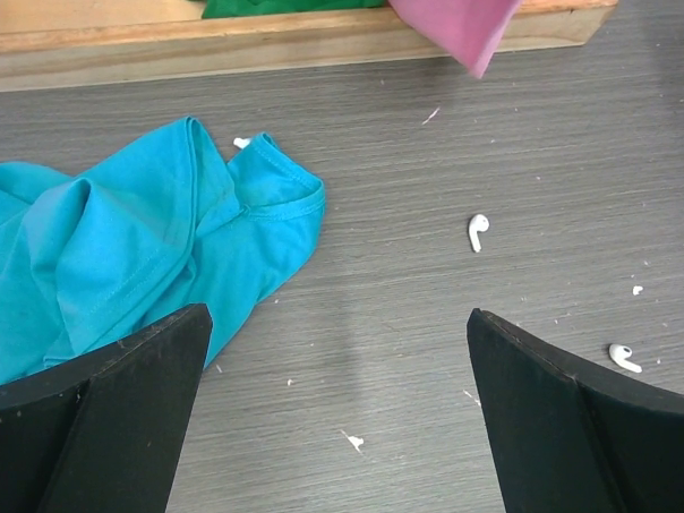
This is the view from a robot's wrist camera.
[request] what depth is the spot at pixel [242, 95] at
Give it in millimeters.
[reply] About 402 mm from the camera.
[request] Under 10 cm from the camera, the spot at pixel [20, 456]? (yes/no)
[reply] yes
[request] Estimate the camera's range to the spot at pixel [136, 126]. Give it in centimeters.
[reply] It's about 38.8 cm away.
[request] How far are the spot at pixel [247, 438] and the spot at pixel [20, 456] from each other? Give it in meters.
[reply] Close to 0.300 m.
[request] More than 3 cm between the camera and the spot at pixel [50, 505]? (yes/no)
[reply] yes
